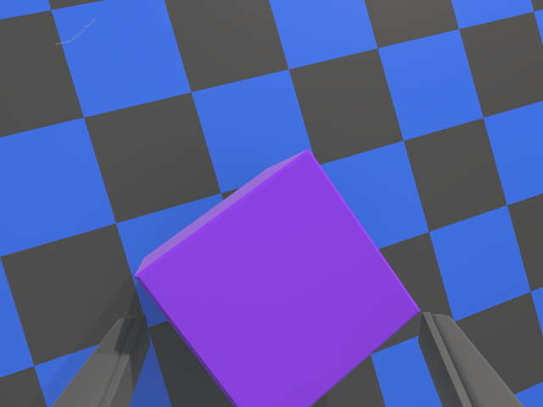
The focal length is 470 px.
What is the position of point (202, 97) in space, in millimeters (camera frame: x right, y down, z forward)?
(-23, -36, 160)

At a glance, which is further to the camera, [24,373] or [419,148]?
[419,148]

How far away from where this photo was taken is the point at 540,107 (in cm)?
19.0

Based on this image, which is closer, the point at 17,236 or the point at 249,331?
the point at 249,331

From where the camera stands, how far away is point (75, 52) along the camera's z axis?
0.499 feet

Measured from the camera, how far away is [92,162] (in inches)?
5.99

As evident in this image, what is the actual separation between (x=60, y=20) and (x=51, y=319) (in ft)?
0.312

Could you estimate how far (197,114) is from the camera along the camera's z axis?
6.29 inches

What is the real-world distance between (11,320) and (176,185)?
66 mm

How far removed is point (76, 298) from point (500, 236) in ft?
0.511

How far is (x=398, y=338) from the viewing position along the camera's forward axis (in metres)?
0.174

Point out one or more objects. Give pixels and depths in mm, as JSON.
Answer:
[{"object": "block", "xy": [278, 288], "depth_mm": 112}]

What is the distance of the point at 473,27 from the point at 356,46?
0.050 metres

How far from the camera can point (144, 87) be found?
156mm

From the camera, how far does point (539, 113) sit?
7.47 inches

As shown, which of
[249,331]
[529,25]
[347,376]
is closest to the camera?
[249,331]

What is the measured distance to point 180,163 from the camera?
0.519 ft

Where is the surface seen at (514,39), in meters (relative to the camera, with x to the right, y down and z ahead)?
(0.097, -0.065, 0.188)
